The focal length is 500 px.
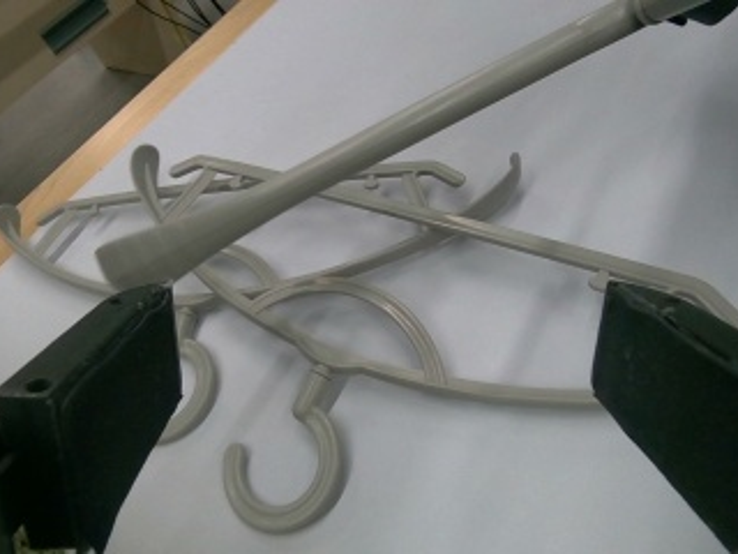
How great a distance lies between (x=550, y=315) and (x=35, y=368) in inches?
9.85

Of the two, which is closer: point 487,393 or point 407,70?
point 487,393

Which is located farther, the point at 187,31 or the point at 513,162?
the point at 187,31

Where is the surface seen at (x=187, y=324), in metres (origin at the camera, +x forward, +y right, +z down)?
(0.306, -0.113, 0.030)

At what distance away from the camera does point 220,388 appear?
0.285 m

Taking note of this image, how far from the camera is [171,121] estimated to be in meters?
0.459

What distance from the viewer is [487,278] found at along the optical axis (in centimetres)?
29.2

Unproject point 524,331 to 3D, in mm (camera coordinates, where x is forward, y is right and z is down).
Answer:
(268, 81, 28)

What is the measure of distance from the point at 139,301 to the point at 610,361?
85 millimetres

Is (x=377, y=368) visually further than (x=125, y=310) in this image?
Yes

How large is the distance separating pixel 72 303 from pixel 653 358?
372mm

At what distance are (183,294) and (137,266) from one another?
0.159 m

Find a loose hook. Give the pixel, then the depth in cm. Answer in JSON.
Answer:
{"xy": [284, 520], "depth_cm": 23.3}

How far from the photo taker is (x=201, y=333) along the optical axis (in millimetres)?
310

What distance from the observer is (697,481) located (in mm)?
77

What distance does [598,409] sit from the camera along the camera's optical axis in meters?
0.238

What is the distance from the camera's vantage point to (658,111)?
33.6cm

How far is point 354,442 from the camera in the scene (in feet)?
0.827
